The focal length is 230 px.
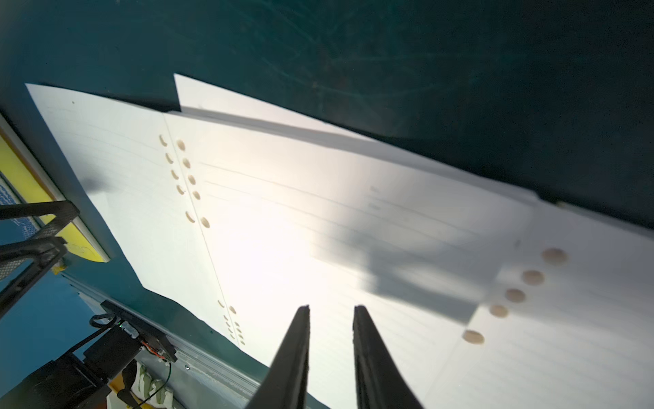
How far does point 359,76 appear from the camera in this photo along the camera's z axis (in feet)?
0.23

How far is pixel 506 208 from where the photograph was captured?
7.0cm

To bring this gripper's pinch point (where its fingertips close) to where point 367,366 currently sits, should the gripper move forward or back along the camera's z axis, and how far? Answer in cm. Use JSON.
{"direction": "back", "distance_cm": 2.4}

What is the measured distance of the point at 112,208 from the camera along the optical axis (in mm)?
203

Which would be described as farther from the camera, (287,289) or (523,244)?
(287,289)

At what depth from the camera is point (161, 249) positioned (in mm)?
199

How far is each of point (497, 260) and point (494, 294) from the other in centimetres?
1.5

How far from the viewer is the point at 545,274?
0.07m

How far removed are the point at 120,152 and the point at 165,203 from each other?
0.04 m

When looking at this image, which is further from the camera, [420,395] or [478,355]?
[420,395]

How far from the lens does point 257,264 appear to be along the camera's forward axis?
0.472 ft

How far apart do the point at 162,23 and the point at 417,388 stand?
0.21 m

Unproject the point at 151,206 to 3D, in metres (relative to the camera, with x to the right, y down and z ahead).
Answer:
(-0.128, 0.007, 0.169)

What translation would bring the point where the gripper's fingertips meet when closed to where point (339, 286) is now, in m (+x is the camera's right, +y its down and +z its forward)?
(0.007, -0.007, 0.025)

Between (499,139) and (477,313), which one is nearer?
(499,139)

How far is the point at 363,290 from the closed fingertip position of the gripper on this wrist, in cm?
2.7

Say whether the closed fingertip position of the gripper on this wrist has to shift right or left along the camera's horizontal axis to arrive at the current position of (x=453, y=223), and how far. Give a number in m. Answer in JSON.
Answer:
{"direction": "right", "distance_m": 0.044}

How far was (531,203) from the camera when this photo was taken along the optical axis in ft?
0.22

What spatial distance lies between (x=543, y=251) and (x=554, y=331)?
0.111 ft

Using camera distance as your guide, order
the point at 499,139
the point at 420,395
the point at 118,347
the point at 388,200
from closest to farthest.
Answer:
the point at 499,139 → the point at 388,200 → the point at 420,395 → the point at 118,347

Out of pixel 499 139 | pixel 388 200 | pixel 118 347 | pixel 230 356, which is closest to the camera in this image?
pixel 499 139

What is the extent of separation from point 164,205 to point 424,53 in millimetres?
175

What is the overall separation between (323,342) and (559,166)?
0.489 ft

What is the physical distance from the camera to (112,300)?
0.43m

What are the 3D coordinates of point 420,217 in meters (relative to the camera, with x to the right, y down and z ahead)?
(0.035, 0.007, 0.084)

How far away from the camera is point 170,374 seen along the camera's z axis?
0.51 meters

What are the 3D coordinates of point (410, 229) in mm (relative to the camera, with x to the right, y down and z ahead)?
(32, 12, 88)
